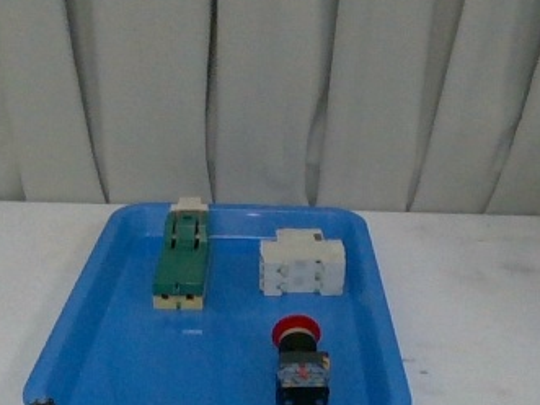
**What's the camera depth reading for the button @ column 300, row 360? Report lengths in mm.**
456

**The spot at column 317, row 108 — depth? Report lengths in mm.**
696

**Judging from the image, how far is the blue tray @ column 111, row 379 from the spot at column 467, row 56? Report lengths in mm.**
457

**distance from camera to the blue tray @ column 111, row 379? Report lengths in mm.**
485

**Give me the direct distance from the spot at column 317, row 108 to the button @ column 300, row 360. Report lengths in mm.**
320

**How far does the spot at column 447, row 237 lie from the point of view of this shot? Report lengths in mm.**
705

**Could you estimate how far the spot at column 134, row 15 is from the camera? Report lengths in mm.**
652

